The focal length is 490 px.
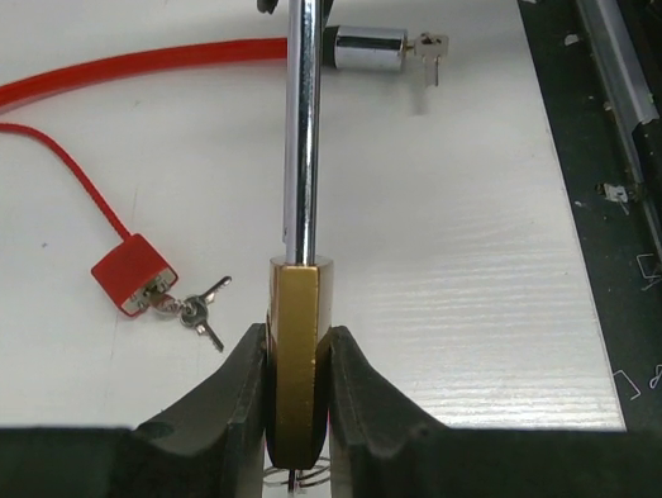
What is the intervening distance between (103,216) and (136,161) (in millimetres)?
40

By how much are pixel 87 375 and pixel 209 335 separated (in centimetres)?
6.8

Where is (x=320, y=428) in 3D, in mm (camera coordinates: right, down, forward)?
(-2, 40, 108)

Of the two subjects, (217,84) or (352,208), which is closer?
(352,208)

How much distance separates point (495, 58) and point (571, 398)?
197mm

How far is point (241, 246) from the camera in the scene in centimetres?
26.6

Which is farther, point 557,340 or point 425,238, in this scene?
point 425,238

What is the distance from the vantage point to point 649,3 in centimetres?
28.5

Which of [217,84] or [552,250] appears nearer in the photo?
[552,250]

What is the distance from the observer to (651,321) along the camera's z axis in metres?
0.239

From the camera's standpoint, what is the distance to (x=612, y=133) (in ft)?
0.944

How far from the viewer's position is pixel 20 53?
36.1cm

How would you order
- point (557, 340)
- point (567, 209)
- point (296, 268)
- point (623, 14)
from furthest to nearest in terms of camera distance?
point (623, 14), point (567, 209), point (557, 340), point (296, 268)

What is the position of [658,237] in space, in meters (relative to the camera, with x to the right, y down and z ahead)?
(0.166, -0.006, 0.254)

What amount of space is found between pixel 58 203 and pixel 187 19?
159 millimetres

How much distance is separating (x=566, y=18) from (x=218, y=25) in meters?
0.231

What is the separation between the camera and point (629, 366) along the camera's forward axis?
0.231 metres

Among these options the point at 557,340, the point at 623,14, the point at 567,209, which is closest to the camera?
the point at 557,340

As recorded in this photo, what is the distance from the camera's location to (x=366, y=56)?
29.2 cm

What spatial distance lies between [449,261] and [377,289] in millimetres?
38

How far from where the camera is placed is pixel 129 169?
0.299 meters

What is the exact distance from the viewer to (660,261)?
0.251 meters

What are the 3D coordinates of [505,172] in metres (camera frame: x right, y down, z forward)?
(0.092, -0.040, 0.265)
